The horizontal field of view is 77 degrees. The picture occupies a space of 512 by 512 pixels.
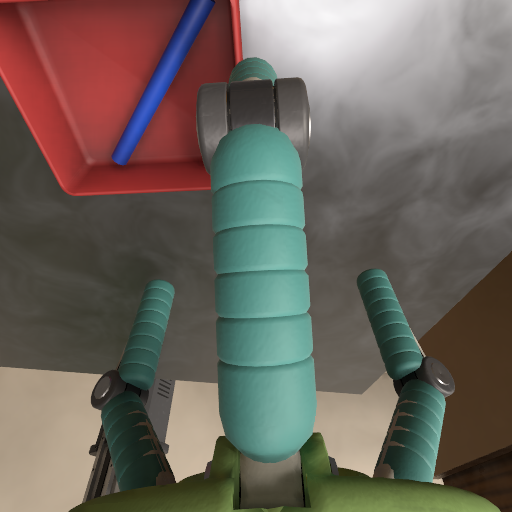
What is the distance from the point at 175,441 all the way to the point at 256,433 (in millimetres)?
2064

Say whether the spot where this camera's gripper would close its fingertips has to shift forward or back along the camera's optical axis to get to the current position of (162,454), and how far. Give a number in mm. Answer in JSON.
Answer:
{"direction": "back", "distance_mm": 39}

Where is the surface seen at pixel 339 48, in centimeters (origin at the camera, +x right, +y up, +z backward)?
(5.3, 13.2, -20.3)

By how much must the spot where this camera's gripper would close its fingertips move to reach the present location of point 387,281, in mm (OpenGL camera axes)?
(56, -20, -9)

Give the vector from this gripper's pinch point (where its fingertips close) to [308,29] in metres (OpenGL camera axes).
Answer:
(0.030, 0.130, -0.064)

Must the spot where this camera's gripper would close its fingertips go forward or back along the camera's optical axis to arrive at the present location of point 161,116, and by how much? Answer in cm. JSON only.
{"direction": "forward", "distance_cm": 9.5}

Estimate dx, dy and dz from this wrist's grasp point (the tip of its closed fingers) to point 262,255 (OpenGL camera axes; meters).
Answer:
(-0.002, -0.009, 0.092)

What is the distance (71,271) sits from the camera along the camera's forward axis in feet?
1.12

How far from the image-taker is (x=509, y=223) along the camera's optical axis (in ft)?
1.00

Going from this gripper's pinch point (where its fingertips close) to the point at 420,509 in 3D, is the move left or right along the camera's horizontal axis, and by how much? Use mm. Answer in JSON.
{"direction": "right", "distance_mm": 17}

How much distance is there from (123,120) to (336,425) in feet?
7.31

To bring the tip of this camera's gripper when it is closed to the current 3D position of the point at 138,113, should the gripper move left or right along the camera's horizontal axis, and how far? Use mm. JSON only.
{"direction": "left", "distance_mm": 81}

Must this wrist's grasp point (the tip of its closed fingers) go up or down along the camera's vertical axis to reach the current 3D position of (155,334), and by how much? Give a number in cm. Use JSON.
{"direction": "down", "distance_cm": 4.1}

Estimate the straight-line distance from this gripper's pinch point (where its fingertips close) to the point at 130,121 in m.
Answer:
0.15

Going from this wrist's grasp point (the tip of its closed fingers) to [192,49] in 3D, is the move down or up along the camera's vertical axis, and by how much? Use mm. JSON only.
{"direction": "up", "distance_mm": 120}

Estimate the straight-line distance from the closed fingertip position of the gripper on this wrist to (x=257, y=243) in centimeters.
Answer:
9.2

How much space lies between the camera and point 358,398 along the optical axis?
86.06 inches

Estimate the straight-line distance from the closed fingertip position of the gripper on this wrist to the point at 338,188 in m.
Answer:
0.17

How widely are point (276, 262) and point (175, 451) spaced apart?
6.763 feet

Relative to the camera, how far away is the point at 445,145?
0.25 meters
